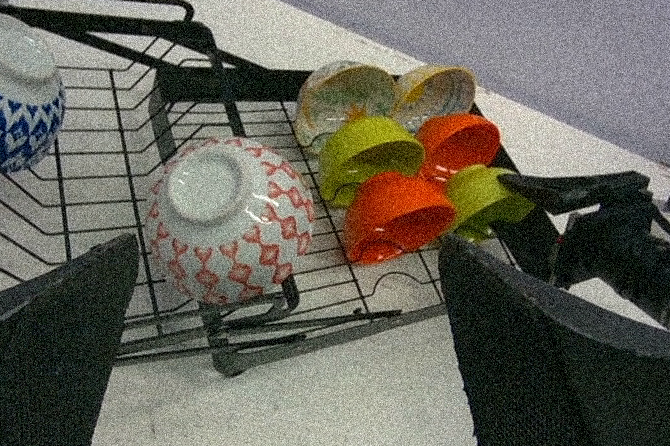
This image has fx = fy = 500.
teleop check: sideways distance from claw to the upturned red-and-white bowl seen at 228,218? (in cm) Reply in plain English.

Maybe 3.8 cm left.

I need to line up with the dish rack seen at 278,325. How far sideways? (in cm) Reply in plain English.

Close to 1.2 cm left.

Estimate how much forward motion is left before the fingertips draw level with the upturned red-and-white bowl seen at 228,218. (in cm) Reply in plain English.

About 9.5 cm.

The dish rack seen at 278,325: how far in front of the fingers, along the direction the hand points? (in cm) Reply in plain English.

6.8 cm.

